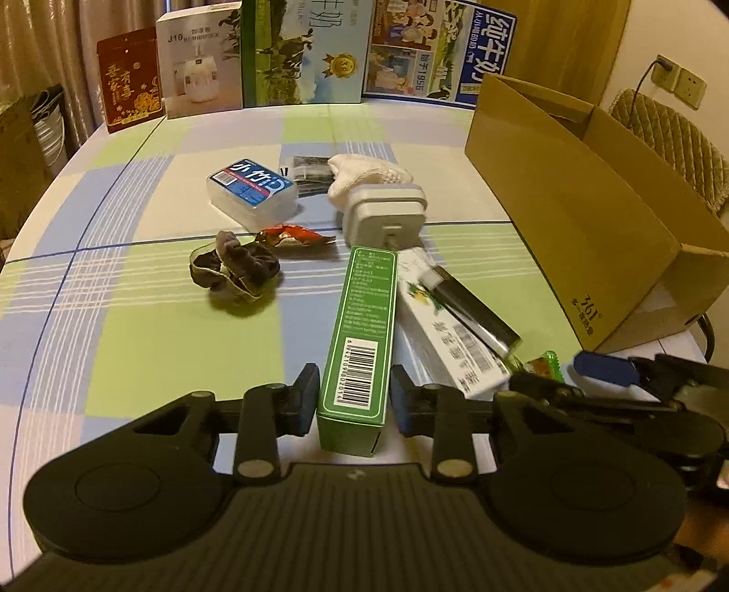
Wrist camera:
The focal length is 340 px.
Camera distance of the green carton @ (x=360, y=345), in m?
0.166 m
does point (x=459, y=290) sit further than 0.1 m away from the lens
Yep
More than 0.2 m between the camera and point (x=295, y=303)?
Yep
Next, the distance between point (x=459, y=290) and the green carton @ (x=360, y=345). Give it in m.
0.096 m
